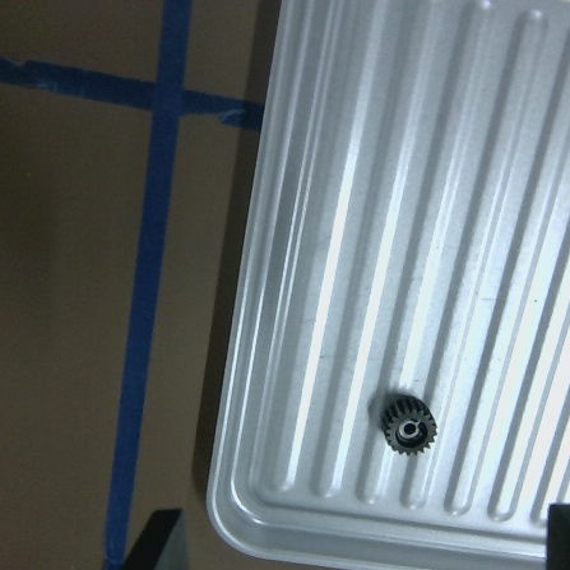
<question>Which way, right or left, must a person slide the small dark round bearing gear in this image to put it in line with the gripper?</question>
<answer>left</answer>
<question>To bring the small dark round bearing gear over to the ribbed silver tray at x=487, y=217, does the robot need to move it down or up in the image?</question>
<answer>up</answer>
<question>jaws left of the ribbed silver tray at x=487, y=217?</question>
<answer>Yes.</answer>
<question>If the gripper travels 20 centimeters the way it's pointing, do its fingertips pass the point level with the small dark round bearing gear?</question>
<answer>Yes.</answer>
